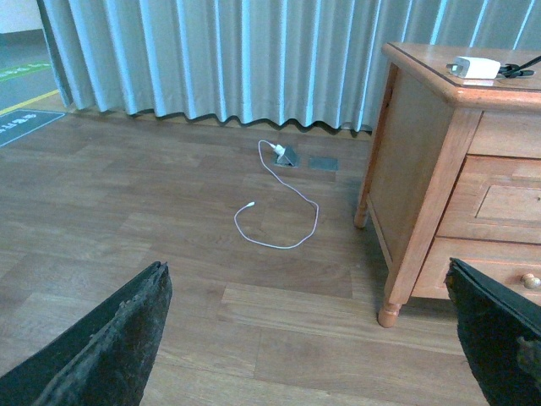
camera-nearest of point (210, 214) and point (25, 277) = Point (25, 277)
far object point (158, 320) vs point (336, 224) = Point (336, 224)
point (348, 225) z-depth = 105.1 centimetres
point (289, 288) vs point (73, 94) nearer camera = Point (289, 288)
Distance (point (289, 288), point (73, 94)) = 157.8 centimetres
